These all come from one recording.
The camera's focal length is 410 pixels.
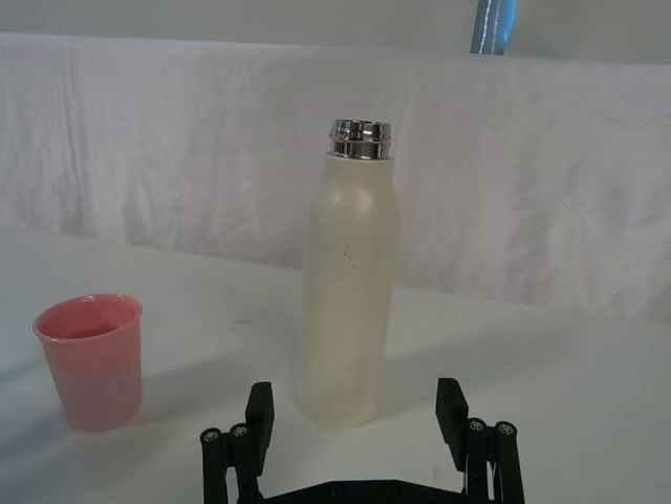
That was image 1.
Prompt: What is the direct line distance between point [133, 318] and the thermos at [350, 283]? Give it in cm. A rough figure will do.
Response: Roughly 17 cm.

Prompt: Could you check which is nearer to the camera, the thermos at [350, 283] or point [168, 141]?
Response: The thermos at [350, 283].

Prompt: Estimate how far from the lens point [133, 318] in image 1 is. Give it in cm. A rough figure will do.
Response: Roughly 31 cm.

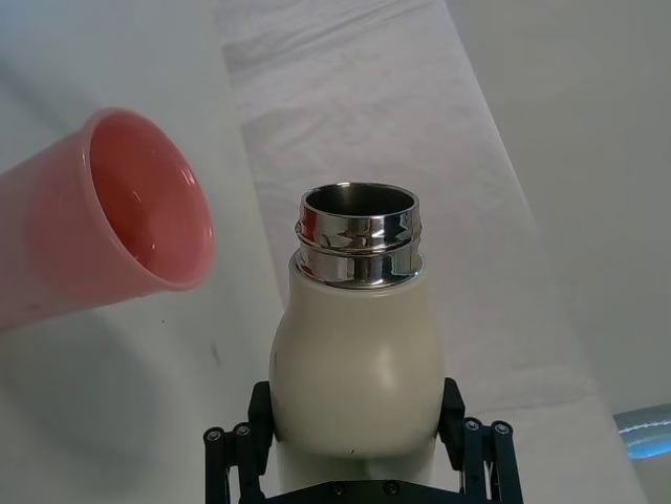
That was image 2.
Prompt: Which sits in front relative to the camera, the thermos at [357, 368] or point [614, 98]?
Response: The thermos at [357, 368].

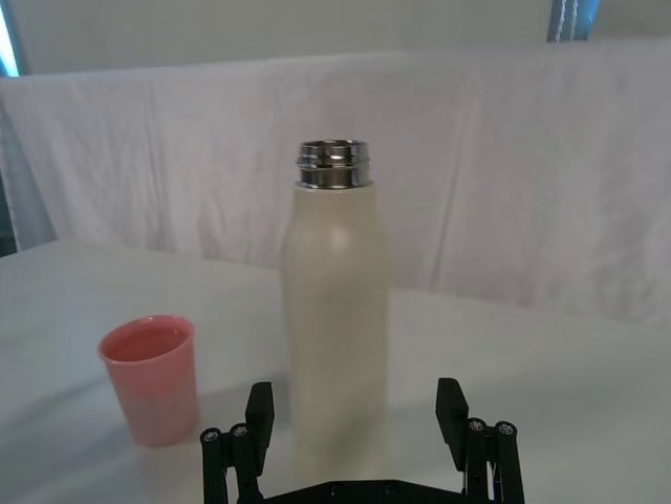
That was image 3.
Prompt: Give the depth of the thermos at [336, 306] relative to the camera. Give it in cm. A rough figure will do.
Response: Roughly 23 cm.

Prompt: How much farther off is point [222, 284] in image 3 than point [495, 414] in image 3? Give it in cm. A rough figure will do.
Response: Roughly 26 cm.

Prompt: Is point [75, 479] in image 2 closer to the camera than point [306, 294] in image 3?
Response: Yes.

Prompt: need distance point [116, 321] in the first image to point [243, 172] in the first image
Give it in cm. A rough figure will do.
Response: Roughly 37 cm.

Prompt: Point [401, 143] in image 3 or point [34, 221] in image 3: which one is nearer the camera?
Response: Point [401, 143] in image 3.

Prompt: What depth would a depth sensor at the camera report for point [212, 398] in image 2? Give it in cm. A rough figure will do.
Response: Roughly 28 cm.

